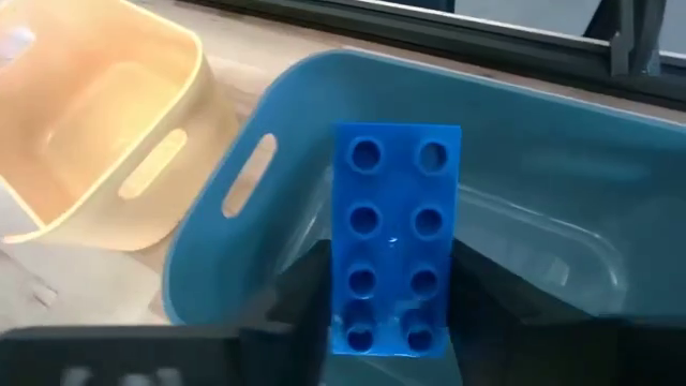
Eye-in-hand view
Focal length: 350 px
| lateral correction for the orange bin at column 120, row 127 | 8 inches to the left |
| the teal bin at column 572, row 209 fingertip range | 5 inches |
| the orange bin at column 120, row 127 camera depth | 12 inches |
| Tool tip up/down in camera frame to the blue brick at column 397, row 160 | up |
